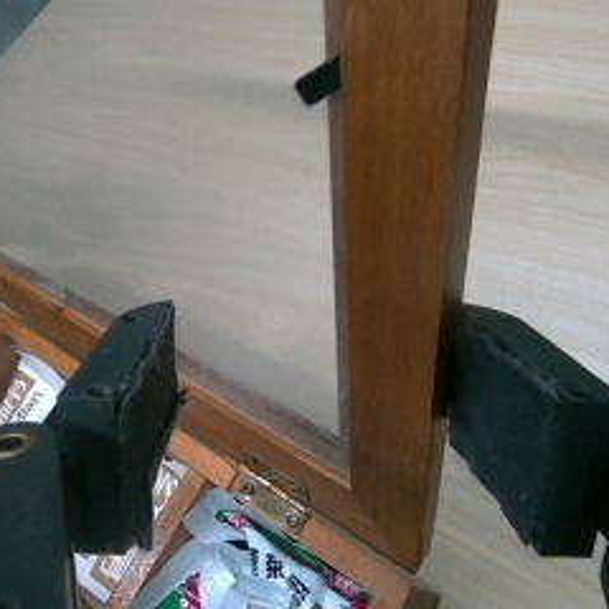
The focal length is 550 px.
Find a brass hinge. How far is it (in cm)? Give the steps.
Position in the image: (262, 488)
Edge pixels: (236, 471), (308, 519)
Span in the image = sqrt((308 - 236)**2 + (519 - 471)**2) = 87 px
Actual span ~ 2.4 cm
Distance = focal length * actual span / span in the image = 550 * 2.4 / 87 = 15.2 cm
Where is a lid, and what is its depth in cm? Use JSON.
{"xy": [135, 176], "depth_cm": 12.5}
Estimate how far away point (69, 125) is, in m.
0.142
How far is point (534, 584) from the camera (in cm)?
16.2
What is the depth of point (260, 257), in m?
0.100
